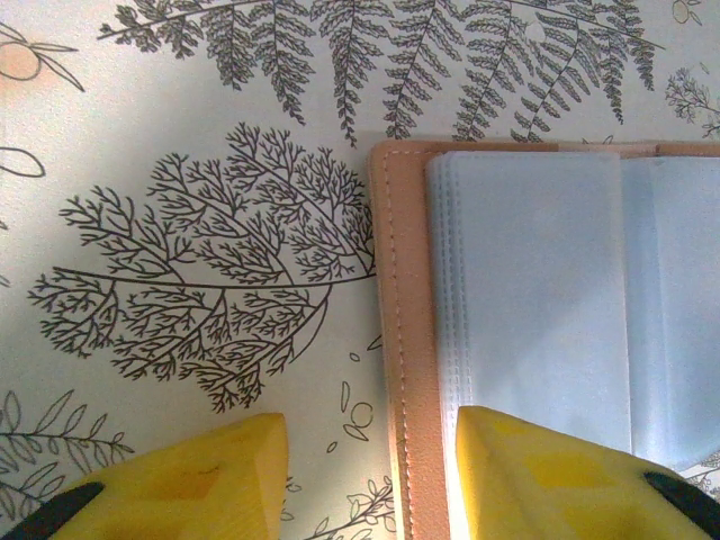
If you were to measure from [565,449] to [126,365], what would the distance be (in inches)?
3.17

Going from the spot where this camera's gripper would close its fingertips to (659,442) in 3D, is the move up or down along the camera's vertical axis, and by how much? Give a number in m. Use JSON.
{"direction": "down", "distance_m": 0.018}

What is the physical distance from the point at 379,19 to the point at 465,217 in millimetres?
52

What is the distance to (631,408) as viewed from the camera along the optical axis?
126 mm

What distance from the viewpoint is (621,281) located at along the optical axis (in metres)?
0.121

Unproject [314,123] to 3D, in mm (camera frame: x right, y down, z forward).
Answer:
(-11, -33, 98)

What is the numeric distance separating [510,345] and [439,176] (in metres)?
0.044

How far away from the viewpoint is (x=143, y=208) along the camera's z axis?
8.5 cm

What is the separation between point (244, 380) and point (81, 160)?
0.053 meters

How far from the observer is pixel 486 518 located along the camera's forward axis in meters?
0.073

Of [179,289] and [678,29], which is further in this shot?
[678,29]

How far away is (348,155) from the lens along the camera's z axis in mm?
101

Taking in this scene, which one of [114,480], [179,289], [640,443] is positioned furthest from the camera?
[640,443]

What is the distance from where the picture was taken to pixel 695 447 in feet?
0.451

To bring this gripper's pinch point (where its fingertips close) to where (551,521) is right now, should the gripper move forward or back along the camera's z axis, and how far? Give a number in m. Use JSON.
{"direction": "back", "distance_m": 0.040}

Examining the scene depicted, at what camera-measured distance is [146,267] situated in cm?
8.5

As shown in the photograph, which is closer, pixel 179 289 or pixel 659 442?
pixel 179 289

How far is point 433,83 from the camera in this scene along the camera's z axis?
0.361 feet

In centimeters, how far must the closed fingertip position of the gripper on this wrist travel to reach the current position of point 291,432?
1.8

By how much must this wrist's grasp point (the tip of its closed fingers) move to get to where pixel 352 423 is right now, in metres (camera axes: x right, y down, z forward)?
(-0.004, 0.001, 0.008)

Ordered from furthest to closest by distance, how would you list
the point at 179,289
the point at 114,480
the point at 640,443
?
the point at 640,443, the point at 179,289, the point at 114,480

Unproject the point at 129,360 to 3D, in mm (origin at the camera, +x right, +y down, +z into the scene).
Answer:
(-45, 17, 84)

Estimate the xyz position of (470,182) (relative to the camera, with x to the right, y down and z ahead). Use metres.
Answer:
(0.024, -0.020, 0.100)

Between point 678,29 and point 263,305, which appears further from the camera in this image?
point 678,29

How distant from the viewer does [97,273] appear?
0.082 metres
